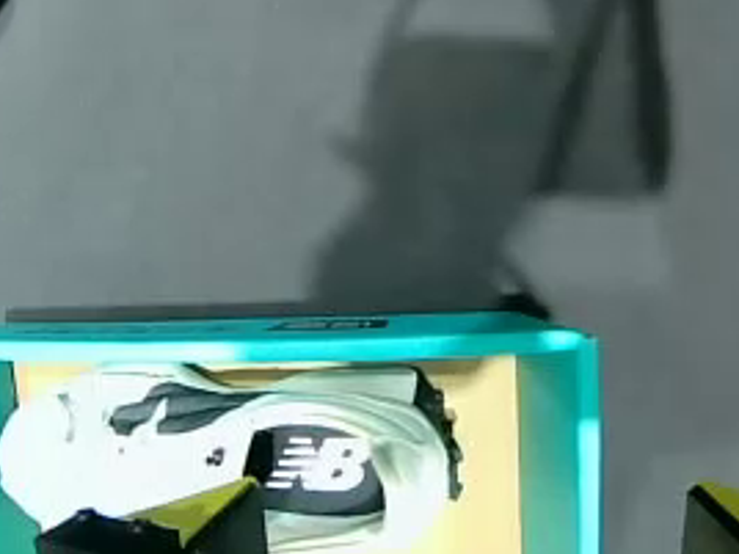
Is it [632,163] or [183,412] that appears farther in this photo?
[632,163]

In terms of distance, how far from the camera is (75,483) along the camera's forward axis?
0.931ft

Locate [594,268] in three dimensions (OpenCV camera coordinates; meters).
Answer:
(0.139, -0.005, 0.344)

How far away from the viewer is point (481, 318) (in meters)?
0.29

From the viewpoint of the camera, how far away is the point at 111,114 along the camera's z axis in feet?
1.22

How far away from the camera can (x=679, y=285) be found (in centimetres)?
33.9

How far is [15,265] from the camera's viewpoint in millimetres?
377

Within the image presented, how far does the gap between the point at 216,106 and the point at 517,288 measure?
227 millimetres

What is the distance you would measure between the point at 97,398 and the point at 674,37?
1.418ft

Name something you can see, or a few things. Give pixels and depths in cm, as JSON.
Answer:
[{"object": "white shoe", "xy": [233, 453], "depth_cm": 25.8}]

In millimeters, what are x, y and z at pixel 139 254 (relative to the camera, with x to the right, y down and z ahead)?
(-154, -14, 368)

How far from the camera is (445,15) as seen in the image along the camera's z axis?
1.160ft

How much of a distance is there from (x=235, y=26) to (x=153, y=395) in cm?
23.9

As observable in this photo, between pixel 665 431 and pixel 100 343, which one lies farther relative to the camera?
pixel 665 431

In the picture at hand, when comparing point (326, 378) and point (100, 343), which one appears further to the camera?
point (326, 378)

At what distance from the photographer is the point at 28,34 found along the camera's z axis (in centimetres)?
38.1

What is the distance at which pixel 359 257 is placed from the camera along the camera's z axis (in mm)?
356

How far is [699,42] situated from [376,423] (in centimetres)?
33.1
